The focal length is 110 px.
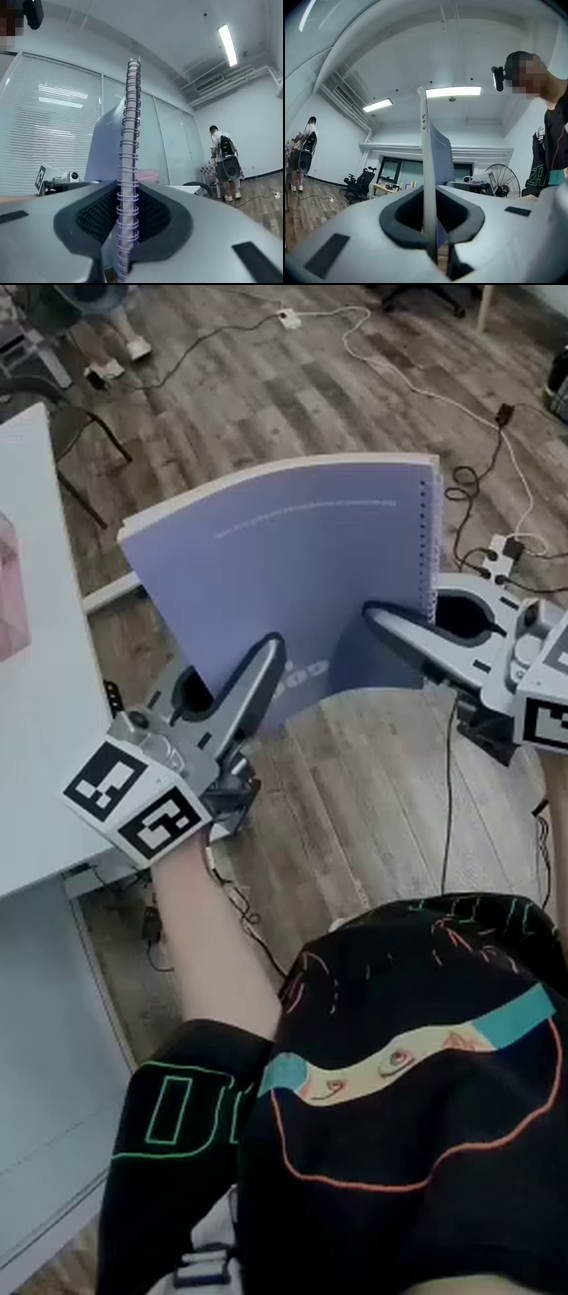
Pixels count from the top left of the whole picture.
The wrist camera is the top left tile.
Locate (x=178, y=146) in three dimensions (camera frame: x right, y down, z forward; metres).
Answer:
(0.740, 0.108, 2.182)

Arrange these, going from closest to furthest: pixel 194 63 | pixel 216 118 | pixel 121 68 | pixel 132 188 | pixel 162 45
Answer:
1. pixel 132 188
2. pixel 121 68
3. pixel 162 45
4. pixel 194 63
5. pixel 216 118

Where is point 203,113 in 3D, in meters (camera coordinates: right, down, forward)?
(2.107, -0.898, 3.402)

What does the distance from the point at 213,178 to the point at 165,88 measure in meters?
2.766

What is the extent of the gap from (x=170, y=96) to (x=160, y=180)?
200.1 cm

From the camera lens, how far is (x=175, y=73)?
9.027ft

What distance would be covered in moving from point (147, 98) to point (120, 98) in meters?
0.639

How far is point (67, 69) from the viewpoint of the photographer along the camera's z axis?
95.2cm

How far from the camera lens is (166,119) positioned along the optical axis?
6.994 feet

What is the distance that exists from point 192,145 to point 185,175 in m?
0.940

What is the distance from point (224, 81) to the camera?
2465 millimetres

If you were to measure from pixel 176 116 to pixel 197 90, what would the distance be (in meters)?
1.336

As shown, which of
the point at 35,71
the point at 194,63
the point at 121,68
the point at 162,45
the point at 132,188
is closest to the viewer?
the point at 132,188

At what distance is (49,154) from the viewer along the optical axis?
72.4cm

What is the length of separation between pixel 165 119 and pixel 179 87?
1999mm

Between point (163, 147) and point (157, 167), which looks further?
point (163, 147)

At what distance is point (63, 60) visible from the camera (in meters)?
0.891

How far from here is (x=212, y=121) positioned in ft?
10.450

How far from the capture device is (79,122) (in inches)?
38.30

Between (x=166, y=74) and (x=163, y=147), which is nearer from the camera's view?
(x=163, y=147)

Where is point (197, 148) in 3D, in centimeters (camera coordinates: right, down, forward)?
(152.5, 21.7, 290.0)

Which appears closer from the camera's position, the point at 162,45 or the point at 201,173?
the point at 162,45

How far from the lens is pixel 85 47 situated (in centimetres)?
116.2
